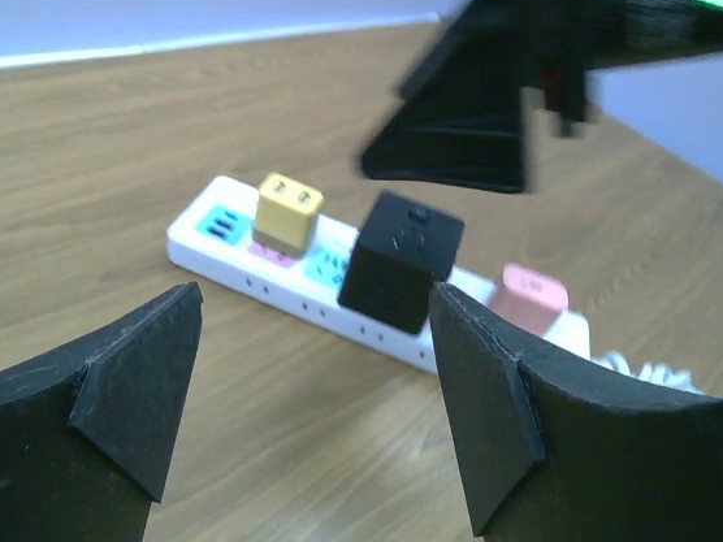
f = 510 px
Operator: What horizontal direction, left or right, takes the power strip at x=229, y=250 to the black plug at x=403, y=259 in this picture?
(1) right
(2) left
Robot: 1
Operator: In the robot's view, is the black plug at x=403, y=259 narrower than 10 cm?
(1) Yes
(2) No
Robot: 1
